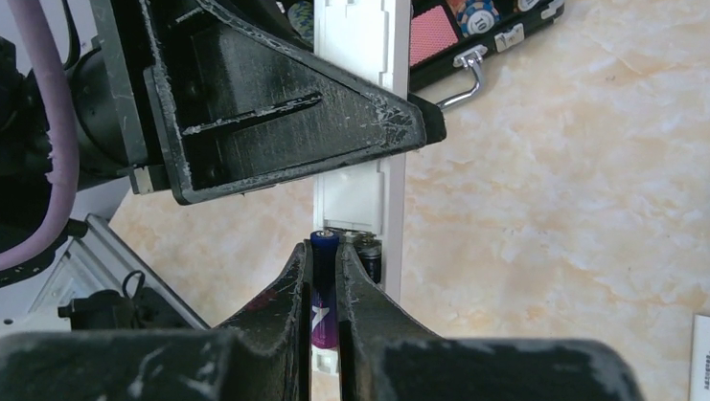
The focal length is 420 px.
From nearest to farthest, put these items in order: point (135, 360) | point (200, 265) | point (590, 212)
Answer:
point (135, 360), point (590, 212), point (200, 265)

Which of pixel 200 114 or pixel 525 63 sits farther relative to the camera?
pixel 525 63

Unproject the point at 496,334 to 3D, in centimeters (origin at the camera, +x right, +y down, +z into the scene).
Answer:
(12.5, 11.9, 37.3)

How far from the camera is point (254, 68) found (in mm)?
141

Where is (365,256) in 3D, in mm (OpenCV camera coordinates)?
(3, 19, 141)

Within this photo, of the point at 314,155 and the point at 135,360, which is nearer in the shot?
the point at 135,360

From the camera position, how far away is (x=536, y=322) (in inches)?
14.31

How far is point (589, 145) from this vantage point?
0.388 meters

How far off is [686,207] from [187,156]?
0.387m

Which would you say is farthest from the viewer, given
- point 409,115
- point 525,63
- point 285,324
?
point 525,63

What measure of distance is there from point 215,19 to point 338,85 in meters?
0.051

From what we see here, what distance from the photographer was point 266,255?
0.500 metres

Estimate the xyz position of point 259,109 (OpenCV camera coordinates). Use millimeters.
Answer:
(-32, -30, 137)

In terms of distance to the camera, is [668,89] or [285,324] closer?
[285,324]

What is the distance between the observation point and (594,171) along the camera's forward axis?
0.380m

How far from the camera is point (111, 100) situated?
0.158 m

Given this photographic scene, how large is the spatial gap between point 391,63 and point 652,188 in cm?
33.1

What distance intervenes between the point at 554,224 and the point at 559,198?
25 millimetres

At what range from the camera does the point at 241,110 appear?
0.474 feet

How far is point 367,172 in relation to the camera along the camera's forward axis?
14.1cm

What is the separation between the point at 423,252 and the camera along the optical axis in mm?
422

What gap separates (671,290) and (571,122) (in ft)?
0.546

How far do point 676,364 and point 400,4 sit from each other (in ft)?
1.137
